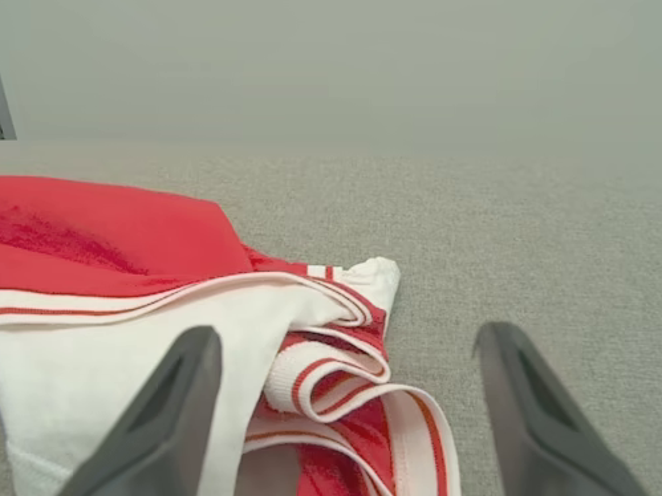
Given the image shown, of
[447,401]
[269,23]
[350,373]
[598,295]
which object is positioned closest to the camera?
[350,373]

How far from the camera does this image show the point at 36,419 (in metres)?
0.209

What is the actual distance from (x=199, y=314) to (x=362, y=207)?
0.192 meters

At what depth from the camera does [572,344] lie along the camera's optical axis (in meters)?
0.291

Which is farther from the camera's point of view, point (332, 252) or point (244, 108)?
point (244, 108)

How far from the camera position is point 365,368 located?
20.5 cm

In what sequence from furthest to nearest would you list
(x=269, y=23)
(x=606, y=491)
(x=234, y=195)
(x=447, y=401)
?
(x=269, y=23) > (x=234, y=195) > (x=447, y=401) > (x=606, y=491)

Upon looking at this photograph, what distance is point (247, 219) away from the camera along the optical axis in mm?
381

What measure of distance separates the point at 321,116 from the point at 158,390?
2.385 feet

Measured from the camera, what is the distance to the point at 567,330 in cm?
30.0

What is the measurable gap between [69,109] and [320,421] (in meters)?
0.753

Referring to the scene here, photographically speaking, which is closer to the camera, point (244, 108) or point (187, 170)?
point (187, 170)

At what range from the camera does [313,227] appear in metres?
0.376

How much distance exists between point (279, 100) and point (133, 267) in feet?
1.786

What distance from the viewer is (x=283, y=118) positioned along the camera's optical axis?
2.634 feet

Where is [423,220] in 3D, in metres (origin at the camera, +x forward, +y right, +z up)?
(0.389, 0.055, 0.015)

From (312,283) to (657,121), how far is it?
2.186ft

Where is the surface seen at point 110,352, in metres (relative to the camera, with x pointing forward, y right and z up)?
(0.222, -0.075, -0.036)

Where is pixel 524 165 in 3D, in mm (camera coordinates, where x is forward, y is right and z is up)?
(476, 138, 58)

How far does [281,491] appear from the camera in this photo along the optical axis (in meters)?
0.220

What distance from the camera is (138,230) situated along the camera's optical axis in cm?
29.1

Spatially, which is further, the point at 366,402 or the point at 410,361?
the point at 410,361

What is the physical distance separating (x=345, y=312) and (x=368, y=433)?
0.043 metres
